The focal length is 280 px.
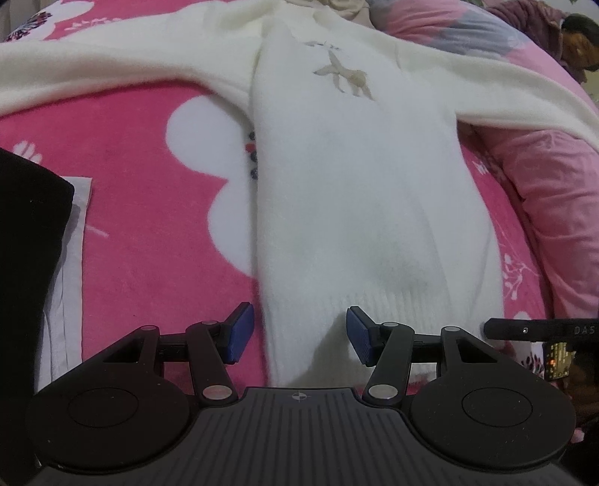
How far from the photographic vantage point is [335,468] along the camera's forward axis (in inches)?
1.52

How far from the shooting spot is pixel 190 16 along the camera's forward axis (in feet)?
0.74

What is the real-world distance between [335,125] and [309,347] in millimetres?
174

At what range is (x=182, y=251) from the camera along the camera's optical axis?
0.15 m

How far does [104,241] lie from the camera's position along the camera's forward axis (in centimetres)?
13.0

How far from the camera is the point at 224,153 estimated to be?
0.19 metres

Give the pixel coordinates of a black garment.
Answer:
[26, 280]

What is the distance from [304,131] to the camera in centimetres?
19.2

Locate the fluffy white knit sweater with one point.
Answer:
(356, 194)

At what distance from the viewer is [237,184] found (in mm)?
185

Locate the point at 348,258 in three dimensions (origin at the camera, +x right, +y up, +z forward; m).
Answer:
(0.029, -0.008, 0.160)

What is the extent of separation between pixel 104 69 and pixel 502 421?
11.24 inches

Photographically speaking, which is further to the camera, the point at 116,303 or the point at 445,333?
the point at 116,303

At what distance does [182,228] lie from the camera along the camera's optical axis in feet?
0.51

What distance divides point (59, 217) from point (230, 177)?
11.5cm

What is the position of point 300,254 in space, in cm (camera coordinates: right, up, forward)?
(0.1, -0.5, 15.1)

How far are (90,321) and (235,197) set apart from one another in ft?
0.39

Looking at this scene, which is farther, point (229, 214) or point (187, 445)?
point (229, 214)

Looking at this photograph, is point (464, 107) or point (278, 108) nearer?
point (278, 108)

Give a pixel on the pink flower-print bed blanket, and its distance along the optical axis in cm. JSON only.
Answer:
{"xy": [150, 180], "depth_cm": 15.7}
